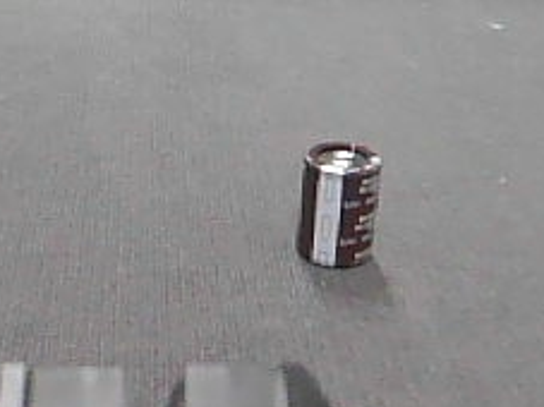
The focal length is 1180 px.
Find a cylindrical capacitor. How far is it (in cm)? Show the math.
Location: (341, 171)
Edge pixels: (333, 267), (344, 145)
Size in pixels = sqrt((344 - 333)^2 + (267 - 145)^2) = 122 px
True size: about 4.8 cm
Depth = focal length * true size / size in pixels = 1180 * 4.8 / 122 = 46.4 cm
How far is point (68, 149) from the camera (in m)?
0.56
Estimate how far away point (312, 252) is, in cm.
46.7
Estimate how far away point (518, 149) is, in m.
0.58
